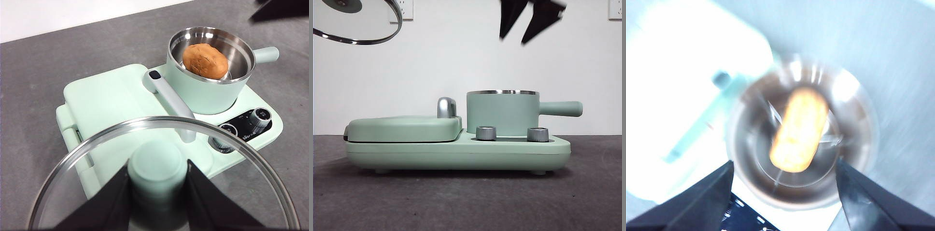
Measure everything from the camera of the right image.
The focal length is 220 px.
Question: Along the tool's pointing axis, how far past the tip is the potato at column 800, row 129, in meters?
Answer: 0.099m.

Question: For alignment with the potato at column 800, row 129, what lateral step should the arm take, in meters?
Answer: 0.016m to the right.

